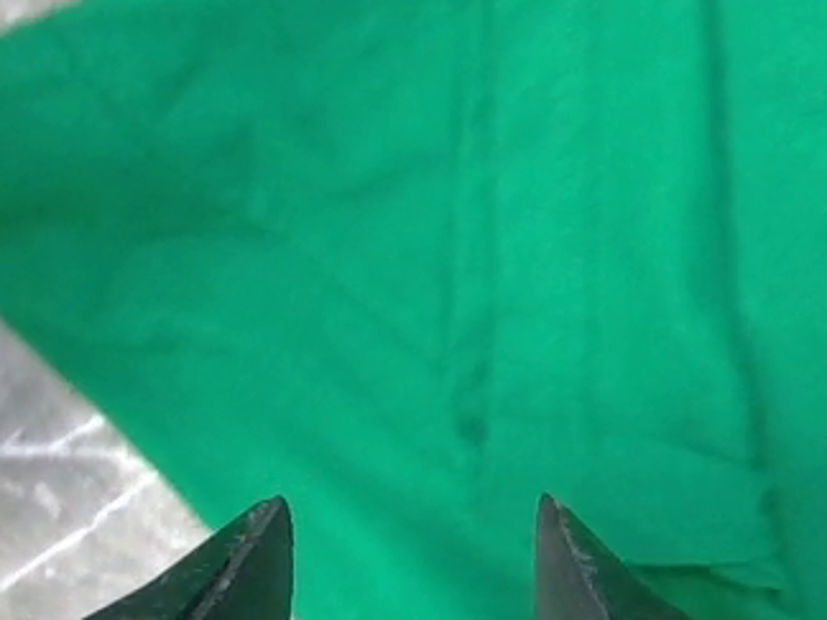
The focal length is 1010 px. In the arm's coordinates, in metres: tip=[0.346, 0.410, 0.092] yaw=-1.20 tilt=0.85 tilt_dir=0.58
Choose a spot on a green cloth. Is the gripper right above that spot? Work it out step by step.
Green cloth: at (721, 169)
Going straight down, the gripper lands at: (500, 466)
Offset right in the picture ~ 0.046 m
Offset up in the picture ~ 0.064 m
Picture right, in the arm's axes = (cos(yaw), sin(yaw)) = (cos(-1.20), sin(-1.20)) = (0.362, -0.932)
Picture up, in the arm's axes = (-sin(yaw), cos(yaw)) = (0.932, 0.362)
Move = offset right * picture right + offset up * picture up = 0.046 * (0.362, -0.932) + 0.064 * (0.932, 0.362) = (0.076, -0.020) m
Target = tip + move = (0.346, 0.410) + (0.076, -0.020) = (0.422, 0.390) m
Distance to move = sqrt(0.076**2 + (-0.020)**2) = 0.079 m
Lined up (within 0.02 m)? 0.079 >= 0.02, so no
